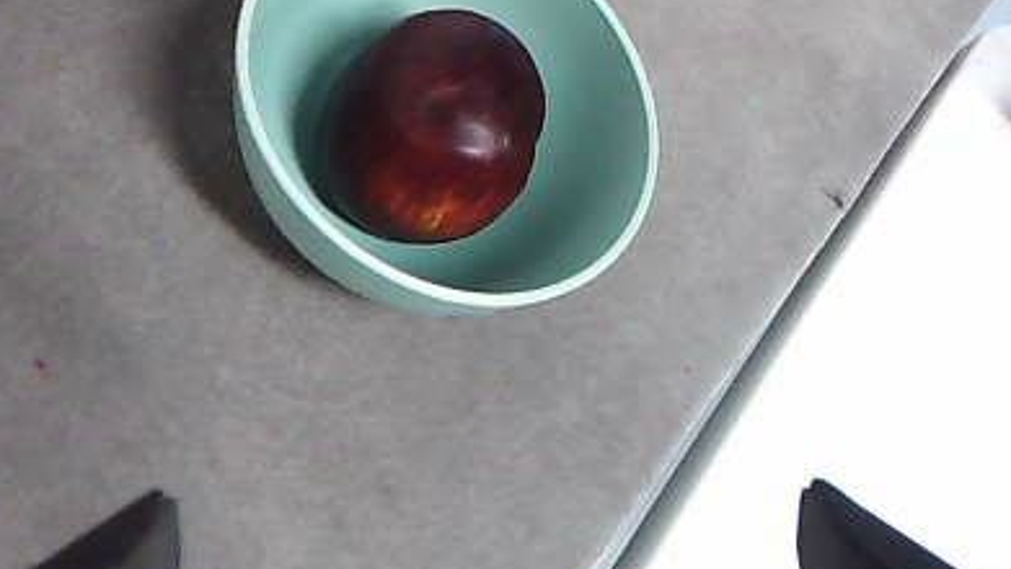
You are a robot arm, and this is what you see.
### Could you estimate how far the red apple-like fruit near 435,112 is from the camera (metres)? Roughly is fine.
approximately 0.31 metres

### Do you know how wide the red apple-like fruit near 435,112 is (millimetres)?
approximately 59 millimetres

